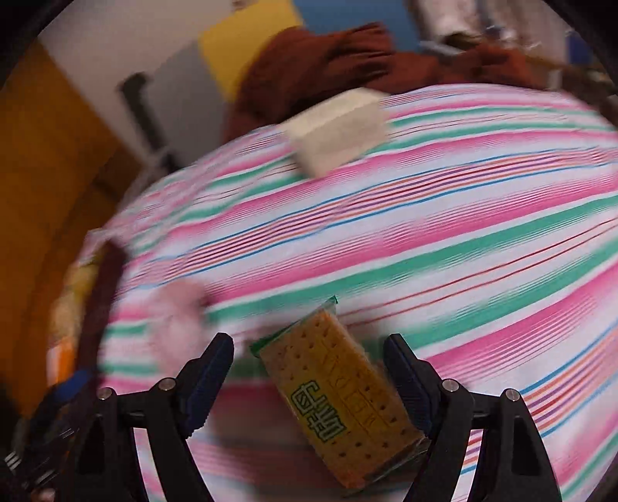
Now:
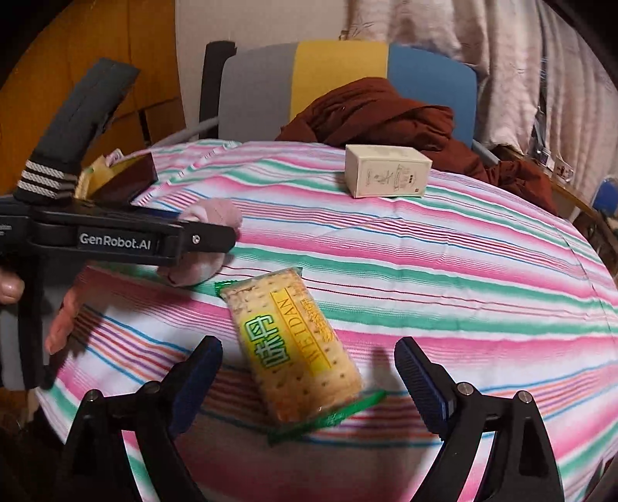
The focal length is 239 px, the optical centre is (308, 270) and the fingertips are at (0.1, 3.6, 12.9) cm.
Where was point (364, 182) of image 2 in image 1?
[318, 158]
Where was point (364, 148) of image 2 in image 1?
[301, 121]
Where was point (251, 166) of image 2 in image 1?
[200, 198]
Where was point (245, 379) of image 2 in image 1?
[306, 455]
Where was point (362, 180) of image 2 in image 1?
[316, 156]
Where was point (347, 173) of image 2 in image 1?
[296, 155]
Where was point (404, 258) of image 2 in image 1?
[399, 242]
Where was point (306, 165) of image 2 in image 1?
[254, 164]
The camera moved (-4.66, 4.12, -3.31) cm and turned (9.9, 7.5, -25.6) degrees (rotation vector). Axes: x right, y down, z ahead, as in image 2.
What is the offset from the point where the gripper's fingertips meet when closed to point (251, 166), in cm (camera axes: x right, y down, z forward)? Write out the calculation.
Match in image 1: (200, 198)
Lens distortion: significant, but it mostly cancels in the depth
Without the rotation = (200, 198) rotated by (-9.9, -7.5, 25.6) degrees = (202, 191)
Shift in x = 202 - 251 = -49 px
Pixels from centre = 202 - 308 = -106 px
Depth = (focal length · move right - pixels from centre · move ahead) / shift = (239 · (-4.66) - (-106) · (-3.31)) / (-49) = (-1113.74 - 350.86) / (-49) = -1464.6 / (-49) = 29.9 cm
Right of the camera ≈ -7.8 cm
Down from the camera ≈ -14.3 cm
From the fingertips = (right, down, depth) - fingertips = (-7.8, -14.3, 29.9) - (0.1, 3.6, 12.9) = (-7.9, -17.9, 17.0) cm
Between the fingers? no
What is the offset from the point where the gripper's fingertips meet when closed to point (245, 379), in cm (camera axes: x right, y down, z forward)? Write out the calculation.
Match in image 1: (306, 455)
Lens distortion: too large to triangulate
Depth by eye ≈ 11.5 cm
Right of the camera ≈ -3.3 cm
Down from the camera ≈ 5.8 cm
From the fingertips = (right, down, depth) - fingertips = (-3.3, 5.8, 11.5) - (0.1, 3.6, 12.9) = (-3.4, 2.2, -1.4) cm
Between the fingers? maybe
